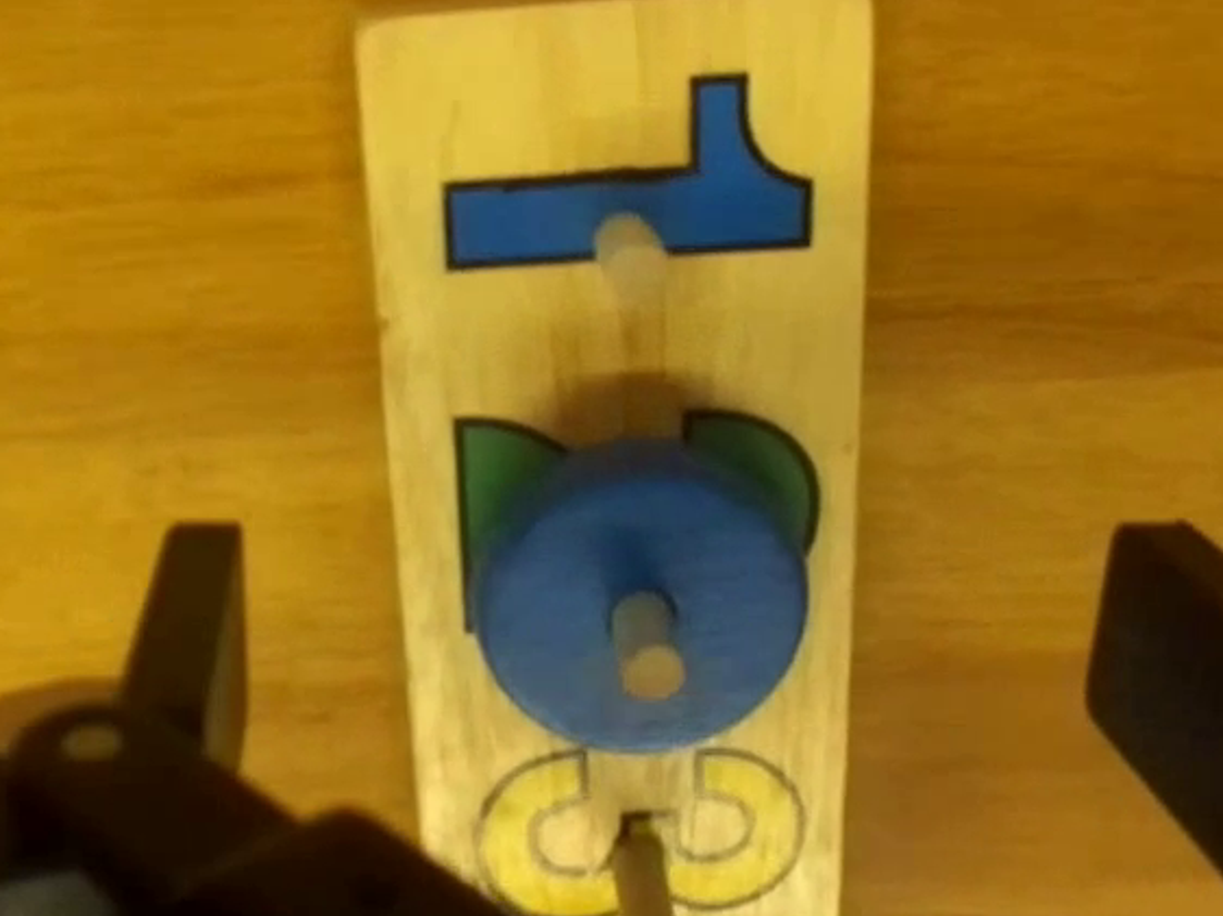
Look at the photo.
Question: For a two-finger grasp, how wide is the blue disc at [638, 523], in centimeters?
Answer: Close to 3.6cm.

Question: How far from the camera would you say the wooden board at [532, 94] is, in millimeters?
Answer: Its depth is about 167mm.

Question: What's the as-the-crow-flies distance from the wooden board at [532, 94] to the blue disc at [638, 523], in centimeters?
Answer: It comes to 4.7cm.

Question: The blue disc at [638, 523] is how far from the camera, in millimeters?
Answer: Its depth is about 172mm.

